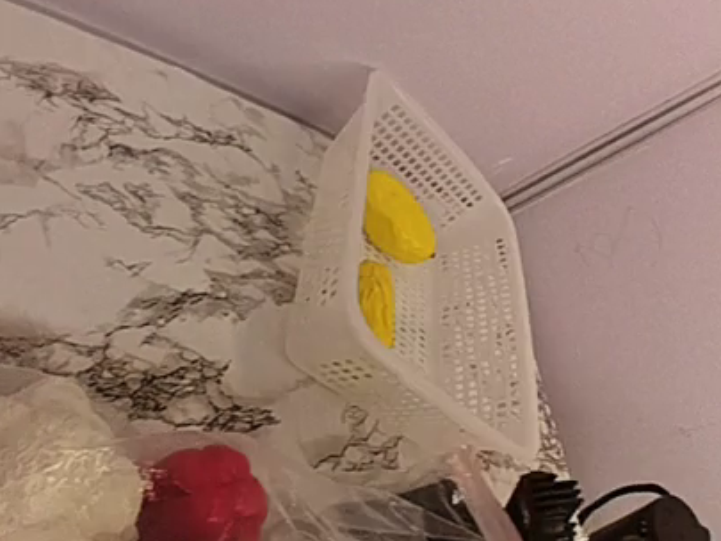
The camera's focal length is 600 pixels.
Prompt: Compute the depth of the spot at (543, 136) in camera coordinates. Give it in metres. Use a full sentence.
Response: The spot at (543, 136) appears at a camera distance of 0.852m.

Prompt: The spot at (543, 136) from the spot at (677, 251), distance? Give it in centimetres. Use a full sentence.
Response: Taking depth into account, the spot at (543, 136) and the spot at (677, 251) are 26.8cm apart.

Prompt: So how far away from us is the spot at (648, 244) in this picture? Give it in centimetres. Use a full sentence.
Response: Along the camera's viewing axis, the spot at (648, 244) is 84.9cm out.

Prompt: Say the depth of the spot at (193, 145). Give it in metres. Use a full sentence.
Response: Looking through the camera, the spot at (193, 145) is about 0.487m away.

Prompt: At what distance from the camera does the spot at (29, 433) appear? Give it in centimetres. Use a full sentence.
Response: The distance between the lens and the spot at (29, 433) is 21.8cm.

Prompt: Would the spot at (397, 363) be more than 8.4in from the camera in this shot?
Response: Yes.

